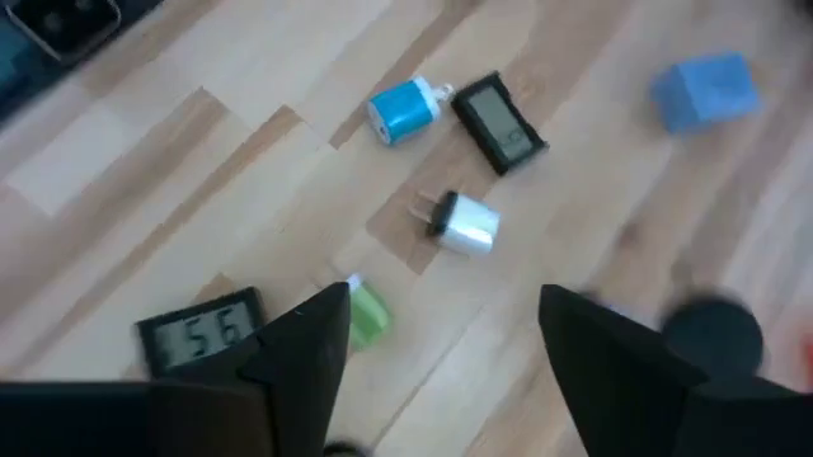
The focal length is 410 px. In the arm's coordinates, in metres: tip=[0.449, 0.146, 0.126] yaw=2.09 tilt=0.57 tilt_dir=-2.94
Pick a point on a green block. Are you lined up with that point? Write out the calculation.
Green block: at (365, 315)
Going straight down, the gripper lands at: (380, 302)
Error right in the image ≈ -0.010 m
Error up in the image ≈ -0.007 m
Image right, in the arm's axes = (cos(yaw), sin(yaw)) = (cos(2.09), sin(2.09)) = (-0.496, 0.868)
Image up, in the arm's axes = (-sin(yaw), cos(yaw)) = (-0.868, -0.496)
Move = error right × image right + error up × image up = -0.010 × (-0.496, 0.868) + (-0.007) × (-0.868, -0.496) = (0.011, -0.005) m
New position = tip + move = (0.449, 0.146) + (0.011, -0.005) = (0.460, 0.141) m
Length of the move = √(0.011² + (-0.005)²) = 0.012 m
Lined up (within 0.02 m)? 0.012 < 0.02, so yes
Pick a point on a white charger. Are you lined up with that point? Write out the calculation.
White charger: at (463, 222)
Going straight down, the gripper lands at: (380, 302)
Error right in the image ≈ 0.042 m
Error up in the image ≈ 0.044 m
Image right, in the arm's axes = (cos(yaw), sin(yaw)) = (cos(2.09), sin(2.09)) = (-0.496, 0.868)
Image up, in the arm's axes = (-sin(yaw), cos(yaw)) = (-0.868, -0.496)
Move = error right × image right + error up × image up = 0.042 × (-0.496, 0.868) + 0.044 × (-0.868, -0.496) = (-0.059, 0.015) m
New position = tip + move = (0.449, 0.146) + (-0.059, 0.015) = (0.390, 0.161) m
Length of the move = √((-0.059)² + 0.015²) = 0.061 m
Lined up (within 0.02 m)? 0.061 ≥ 0.02, so no
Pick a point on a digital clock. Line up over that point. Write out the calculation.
Digital clock: at (203, 333)
Going straight down, the gripper lands at: (380, 302)
Error right in the image ≈ -0.095 m
Error up in the image ≈ -0.016 m
Image right, in the arm's axes = (cos(yaw), sin(yaw)) = (cos(2.09), sin(2.09)) = (-0.496, 0.868)
Image up, in the arm's axes = (-sin(yaw), cos(yaw)) = (-0.868, -0.496)
Move = error right × image right + error up × image up = -0.095 × (-0.496, 0.868) + (-0.016) × (-0.868, -0.496) = (0.061, -0.075) m
New position = tip + move = (0.449, 0.146) + (0.061, -0.075) = (0.510, 0.071) m
Length of the move = √(0.061² + (-0.075)²) = 0.097 m
Lined up to begin with (within 0.02 m)? 0.097 ≥ 0.02, so no
